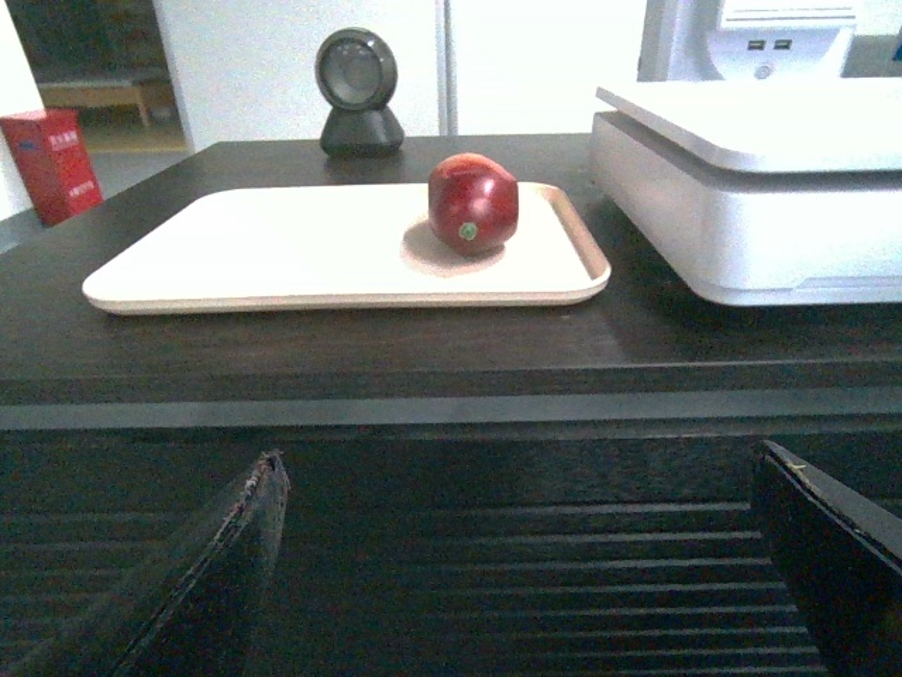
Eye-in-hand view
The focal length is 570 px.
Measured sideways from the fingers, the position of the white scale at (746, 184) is 120 mm right.
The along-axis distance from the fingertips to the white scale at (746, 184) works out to 185 mm.
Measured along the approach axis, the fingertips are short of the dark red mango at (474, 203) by 273 mm.
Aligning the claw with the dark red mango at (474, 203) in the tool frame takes 1 mm left and 30 mm down.
